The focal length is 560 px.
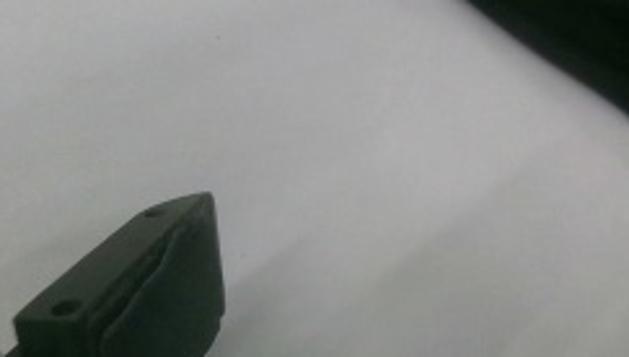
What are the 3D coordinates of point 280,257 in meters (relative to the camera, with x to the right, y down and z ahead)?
(-0.007, 0.017, 0.126)

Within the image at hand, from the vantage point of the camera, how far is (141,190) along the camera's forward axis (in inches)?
5.20

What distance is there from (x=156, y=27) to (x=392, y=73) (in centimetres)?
6.3

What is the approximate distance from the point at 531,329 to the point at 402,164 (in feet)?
0.16

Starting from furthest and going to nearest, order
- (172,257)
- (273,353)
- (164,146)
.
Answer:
(164,146), (273,353), (172,257)

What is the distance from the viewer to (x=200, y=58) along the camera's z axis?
0.498 ft

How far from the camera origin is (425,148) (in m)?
0.14

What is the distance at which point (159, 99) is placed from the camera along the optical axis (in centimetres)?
14.4

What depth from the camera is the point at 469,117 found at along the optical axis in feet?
0.49

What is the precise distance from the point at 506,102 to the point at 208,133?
0.08 metres

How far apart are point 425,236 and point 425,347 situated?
0.03m

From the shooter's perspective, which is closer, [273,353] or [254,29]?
[273,353]

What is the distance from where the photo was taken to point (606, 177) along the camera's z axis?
5.63 inches

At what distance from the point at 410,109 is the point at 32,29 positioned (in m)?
0.10

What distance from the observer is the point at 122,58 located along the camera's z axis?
0.492 ft

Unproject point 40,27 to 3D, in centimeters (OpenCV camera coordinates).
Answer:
(-6.8, -3.8, 15.3)

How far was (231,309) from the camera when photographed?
119mm

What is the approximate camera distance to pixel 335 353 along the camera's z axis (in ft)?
0.38

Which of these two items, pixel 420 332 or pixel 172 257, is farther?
pixel 420 332

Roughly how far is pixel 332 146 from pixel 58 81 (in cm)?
6.8

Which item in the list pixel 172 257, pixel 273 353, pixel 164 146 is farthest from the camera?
pixel 164 146

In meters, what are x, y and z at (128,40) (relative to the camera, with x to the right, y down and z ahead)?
(-0.047, -0.036, 0.153)
